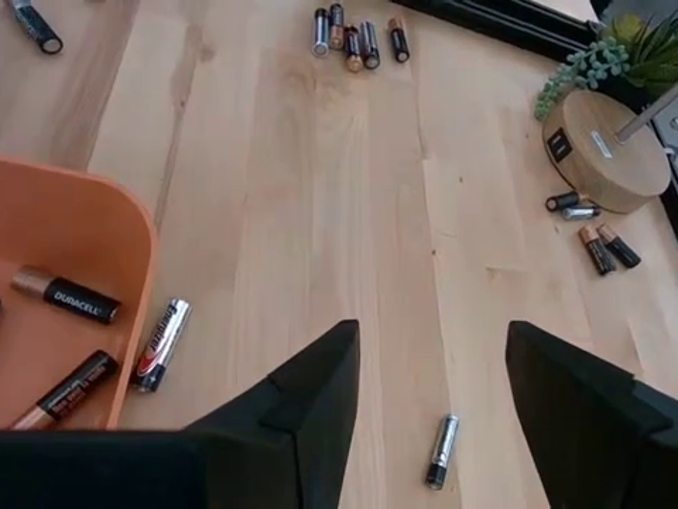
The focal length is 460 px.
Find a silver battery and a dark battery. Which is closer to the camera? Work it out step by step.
Silver battery: pixel (321, 27), depth ~ 40.2 cm
Dark battery: pixel (154, 361), depth ~ 23.6 cm
Compare the depths: 23.6 < 40.2
Closer: dark battery
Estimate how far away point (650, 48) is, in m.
0.471
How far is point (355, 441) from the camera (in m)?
0.263
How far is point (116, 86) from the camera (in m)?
0.309
